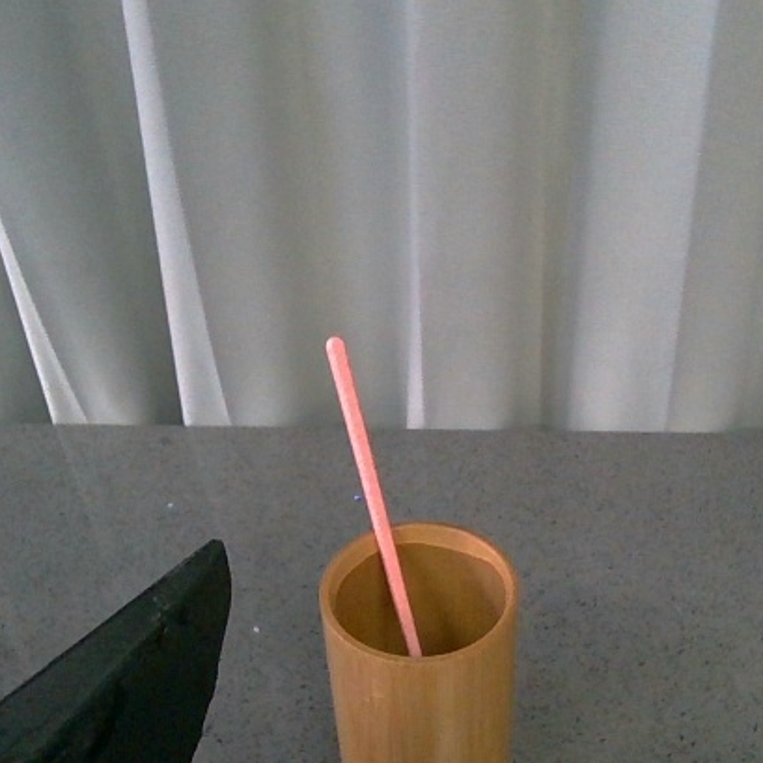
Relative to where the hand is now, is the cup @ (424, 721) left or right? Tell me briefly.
Left, that's it.

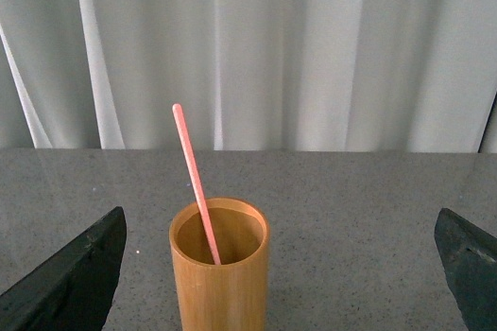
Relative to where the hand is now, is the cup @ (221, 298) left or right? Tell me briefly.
Left, that's it.

